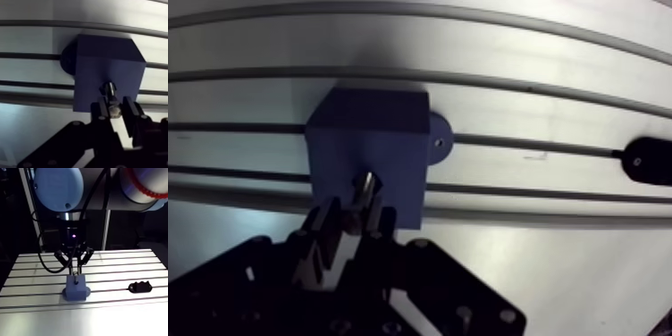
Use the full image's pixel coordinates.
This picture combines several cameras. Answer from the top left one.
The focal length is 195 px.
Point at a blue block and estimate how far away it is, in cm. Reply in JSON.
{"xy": [92, 74], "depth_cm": 20.6}
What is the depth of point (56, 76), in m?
0.289
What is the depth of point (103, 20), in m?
0.240
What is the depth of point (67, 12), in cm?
23.5
